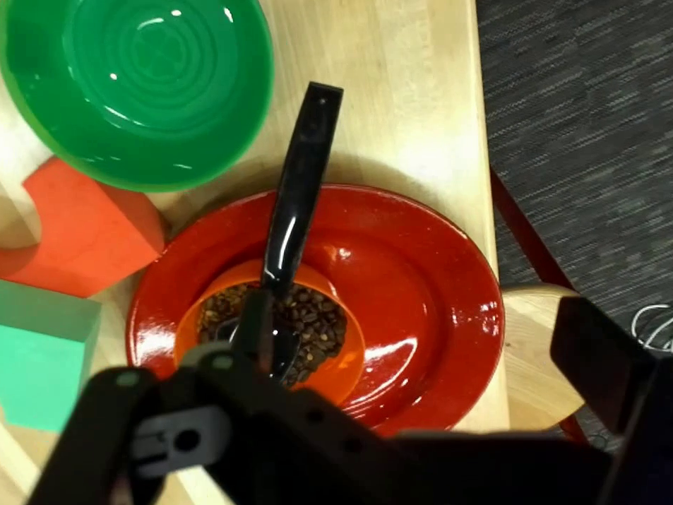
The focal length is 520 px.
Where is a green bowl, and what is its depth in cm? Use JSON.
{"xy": [139, 75], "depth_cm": 27.2}
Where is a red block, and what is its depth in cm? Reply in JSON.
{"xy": [102, 228], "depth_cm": 28.5}
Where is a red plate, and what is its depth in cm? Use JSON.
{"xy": [402, 263], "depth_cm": 34.2}
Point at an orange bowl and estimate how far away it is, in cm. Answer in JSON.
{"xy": [334, 380], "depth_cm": 34.8}
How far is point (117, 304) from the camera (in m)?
0.356
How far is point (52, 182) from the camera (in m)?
0.269
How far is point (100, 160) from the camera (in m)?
0.260
